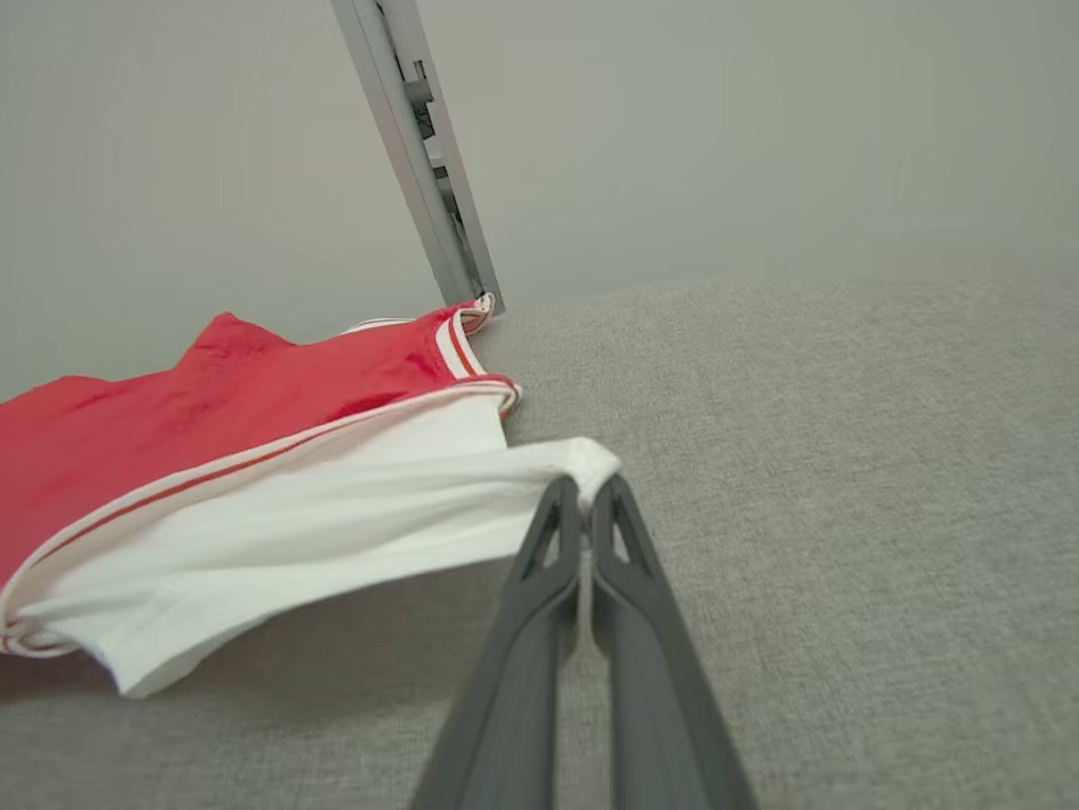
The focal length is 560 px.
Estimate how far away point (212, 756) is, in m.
0.149
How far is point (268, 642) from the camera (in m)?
0.176
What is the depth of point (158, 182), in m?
0.561
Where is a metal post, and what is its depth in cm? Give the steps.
Position in the image: (414, 136)
Edge pixels: (386, 150), (451, 128)
Apparent size = √((451 - 386)² + (150 - 128)²) = 69 px
Physical size ≈ 6.9 cm
Distance from the camera = focal length × physical size / apparent size = 560 × 6.9 / 69 = 56.0 cm
